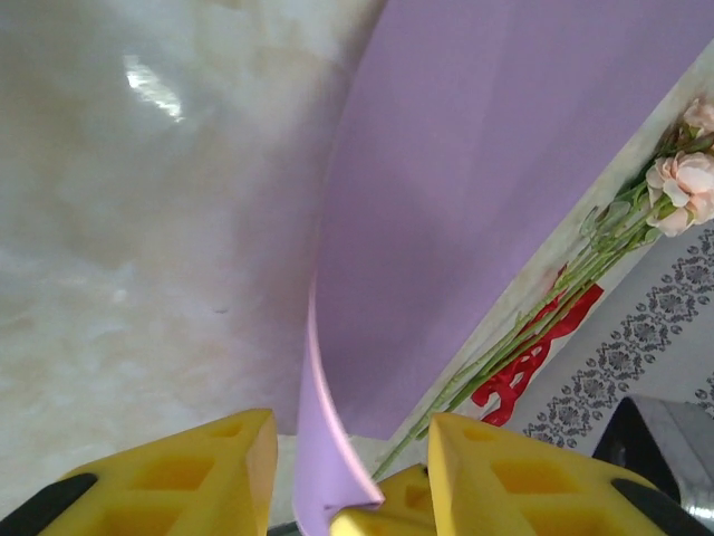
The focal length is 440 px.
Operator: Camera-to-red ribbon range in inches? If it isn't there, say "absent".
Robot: 19.7 inches
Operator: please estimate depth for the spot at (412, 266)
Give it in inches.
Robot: 9.7 inches
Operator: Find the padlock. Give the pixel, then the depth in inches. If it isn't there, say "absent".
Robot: absent
